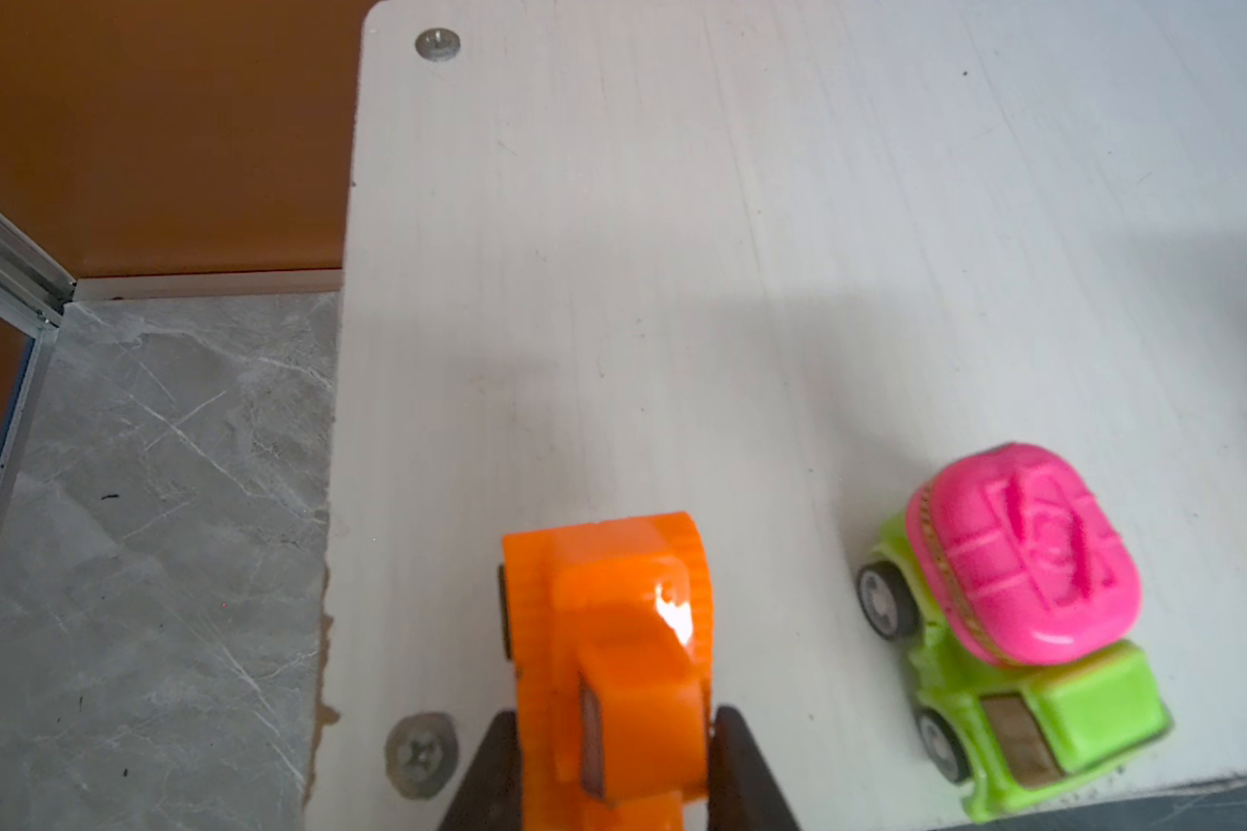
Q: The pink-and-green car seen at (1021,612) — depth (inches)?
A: 3.5in.
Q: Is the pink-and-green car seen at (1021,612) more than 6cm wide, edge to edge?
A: No.
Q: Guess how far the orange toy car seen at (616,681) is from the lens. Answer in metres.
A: 0.073m.
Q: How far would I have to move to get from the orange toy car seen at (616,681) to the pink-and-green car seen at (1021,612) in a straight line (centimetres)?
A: 5.9cm.
